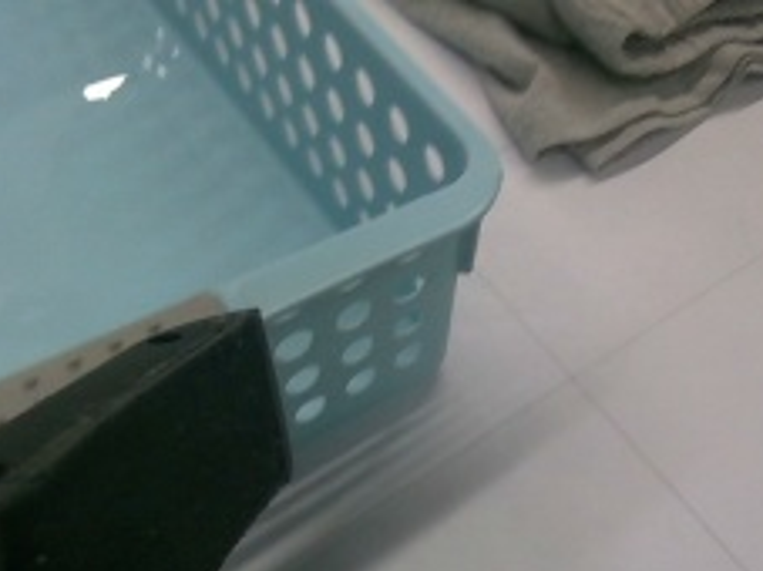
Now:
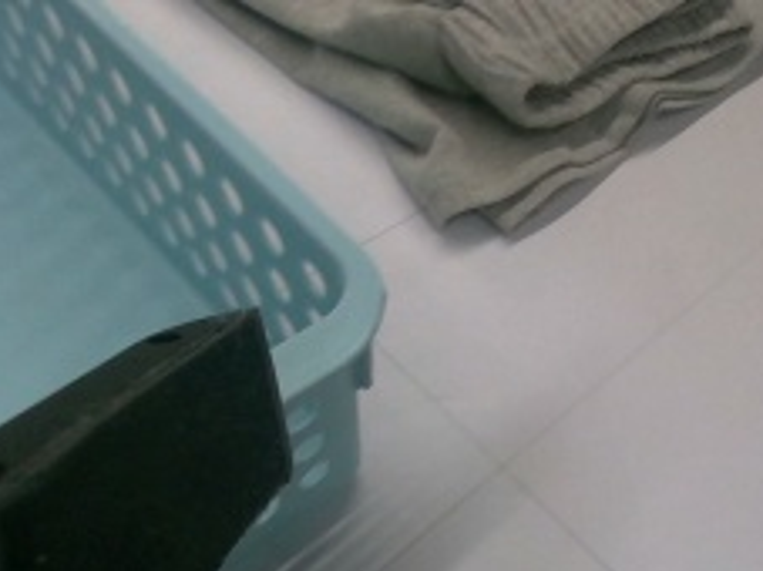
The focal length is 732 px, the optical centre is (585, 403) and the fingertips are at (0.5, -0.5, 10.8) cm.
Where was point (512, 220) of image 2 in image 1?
[599, 159]
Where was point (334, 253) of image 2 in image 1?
[458, 134]
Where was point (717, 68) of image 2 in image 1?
out of view
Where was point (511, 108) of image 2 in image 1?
[608, 54]
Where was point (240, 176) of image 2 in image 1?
[378, 66]
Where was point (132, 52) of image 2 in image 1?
out of view
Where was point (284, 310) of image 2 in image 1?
[394, 198]
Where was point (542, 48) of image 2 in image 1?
[642, 2]
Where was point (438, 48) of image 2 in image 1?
out of view
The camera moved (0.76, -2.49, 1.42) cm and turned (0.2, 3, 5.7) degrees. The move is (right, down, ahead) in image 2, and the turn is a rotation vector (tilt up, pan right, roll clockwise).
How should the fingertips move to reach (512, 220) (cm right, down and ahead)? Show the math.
In image 1: (599, 159)
Lens distortion: small
Without the rotation = (599, 159) rotated by (-0.2, -3, -5.7) degrees = (537, 163)
Parallax in y = 163 - 220 = -57 px
Pixels from centre = 163 - 403 = -240 px
Depth = (focal length * move down - pixels from centre * move ahead) / parallax = (732 * (-2.49) - (-240) * 1.42) / (-57) = (-1822.68 - (-340.8)) / (-57) = -1481.88 / (-57) = 26.0 cm
Right of the camera = (x - centre x) * depth / focal length = (512 - 585) * 26.0 / 732 = -2.6 cm
Down from the camera = (y - centre y) * depth / focal length = (220 - 403) * 26.0 / 732 = -6.5 cm
Offset = (right, down, depth) - fingertips = (-2.6, -6.5, 26.0) - (0.5, -0.5, 10.8) = (-3.1, -6.0, 15.2) cm
If I closed now, would that point be between the fingertips? no
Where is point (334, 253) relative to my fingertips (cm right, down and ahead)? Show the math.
In image 1: (458, 134)
Lens distortion: small
Without the rotation = (458, 134) rotated by (-0.2, -3, -5.7) degrees = (392, 150)
Parallax in y = 150 - 253 = -103 px
Pixels from centre = 150 - 403 = -253 px
Depth = (focal length * move down - pixels from centre * move ahead) / parallax = (732 * (-2.49) - (-253) * 1.42) / (-103) = (-1822.68 - (-359.26)) / (-103) = -1463.42 / (-103) = 14.2 cm
Right of the camera = (x - centre x) * depth / focal length = (334 - 585) * 14.2 / 732 = -4.9 cm
Down from the camera = (y - centre y) * depth / focal length = (253 - 403) * 14.2 / 732 = -2.9 cm
Offset = (right, down, depth) - fingertips = (-4.9, -2.9, 14.2) - (0.5, -0.5, 10.8) = (-5.4, -2.4, 3.4) cm
If I closed now, would that point be between the fingertips? no
